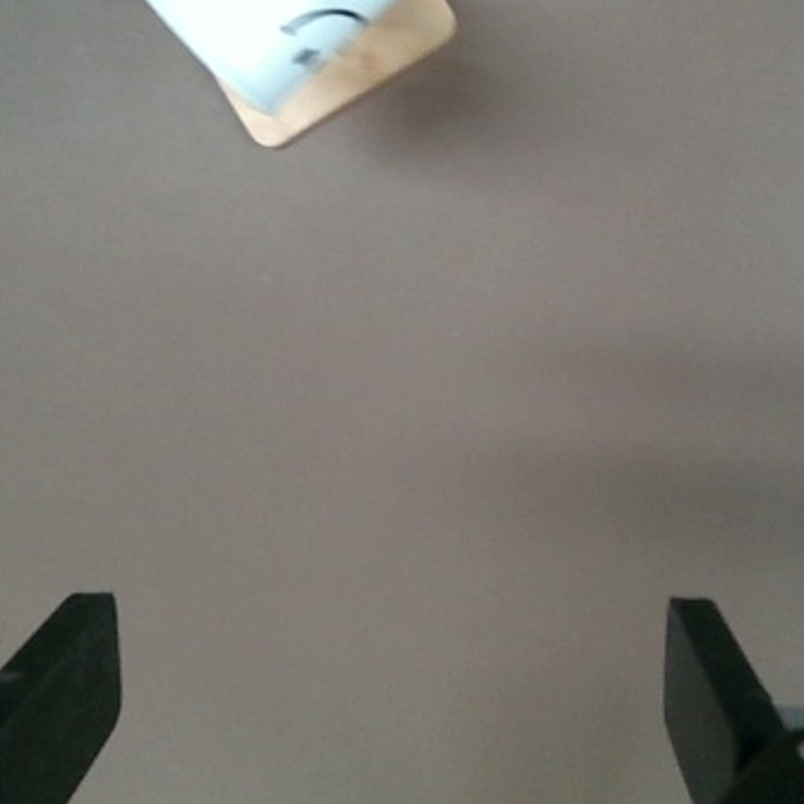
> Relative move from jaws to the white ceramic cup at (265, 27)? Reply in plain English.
It's 63mm left, 149mm up and 211mm forward.
